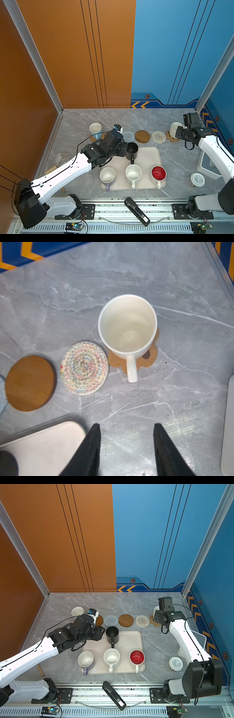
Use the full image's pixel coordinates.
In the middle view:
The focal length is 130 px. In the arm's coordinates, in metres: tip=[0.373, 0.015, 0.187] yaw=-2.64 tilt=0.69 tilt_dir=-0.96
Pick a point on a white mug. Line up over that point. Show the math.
White mug: pixel (127, 322)
Spot straight below the gripper: (136, 401)
Error right in the picture ≈ -0.012 m
Error up in the picture ≈ 0.136 m
Picture right, in the arm's axes = (cos(yaw), sin(yaw)) = (cos(-2.64), sin(-2.64)) = (-0.877, -0.481)
Picture up, in the arm's axes = (-sin(yaw), cos(yaw)) = (0.481, -0.877)
Move = error right · picture right + error up · picture up = -0.012 · (-0.877, -0.481) + 0.136 · (0.481, -0.877) = (0.076, -0.114) m
Goal = tip + move = (0.373, 0.015) + (0.076, -0.114) = (0.449, -0.099) m
Distance to move = √(0.076² + (-0.114)²) = 0.137 m
Lined up to begin with (within 0.02 m)? 0.137 ≥ 0.02, so no
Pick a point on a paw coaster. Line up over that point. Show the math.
Paw coaster: pixel (117, 361)
Spot straight below the gripper: (136, 401)
Error right in the picture ≈ -0.038 m
Error up in the picture ≈ 0.076 m
Picture right, in the arm's axes = (cos(yaw), sin(yaw)) = (cos(-2.64), sin(-2.64)) = (-0.877, -0.481)
Picture up, in the arm's axes = (-sin(yaw), cos(yaw)) = (0.481, -0.877)
Move = error right · picture right + error up · picture up = -0.038 · (-0.877, -0.481) + 0.076 · (0.481, -0.877) = (0.070, -0.048) m
Goal = tip + move = (0.373, 0.015) + (0.070, -0.048) = (0.443, -0.033) m
Distance to move = √(0.070² + (-0.048)²) = 0.085 m
Lined up to begin with (within 0.02 m)? 0.085 ≥ 0.02, so no
